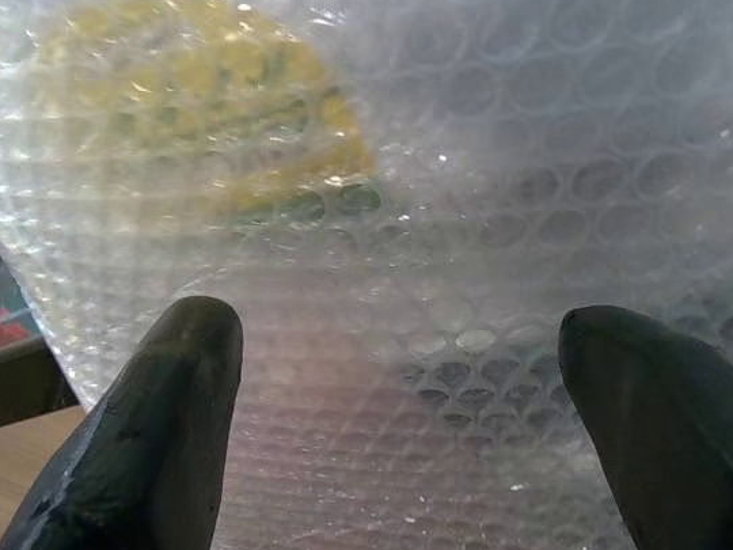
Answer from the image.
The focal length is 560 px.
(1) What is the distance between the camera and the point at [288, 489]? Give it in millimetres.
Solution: 174
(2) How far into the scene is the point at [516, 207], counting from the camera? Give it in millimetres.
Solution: 102
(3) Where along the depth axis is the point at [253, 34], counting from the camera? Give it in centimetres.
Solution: 9.6
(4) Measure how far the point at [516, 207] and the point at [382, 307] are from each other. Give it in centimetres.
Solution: 3.7
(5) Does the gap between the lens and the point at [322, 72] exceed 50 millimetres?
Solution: yep
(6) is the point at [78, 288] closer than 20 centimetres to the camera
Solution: yep
